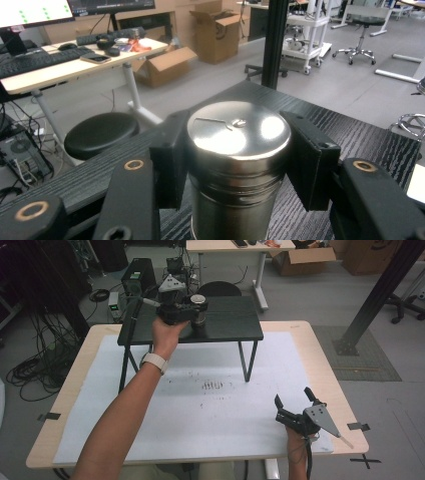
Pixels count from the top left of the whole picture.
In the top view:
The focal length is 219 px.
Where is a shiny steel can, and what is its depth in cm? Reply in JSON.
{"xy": [236, 165], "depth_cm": 6.4}
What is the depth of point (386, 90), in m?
2.062
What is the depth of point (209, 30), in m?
2.447
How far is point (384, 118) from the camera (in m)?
1.704
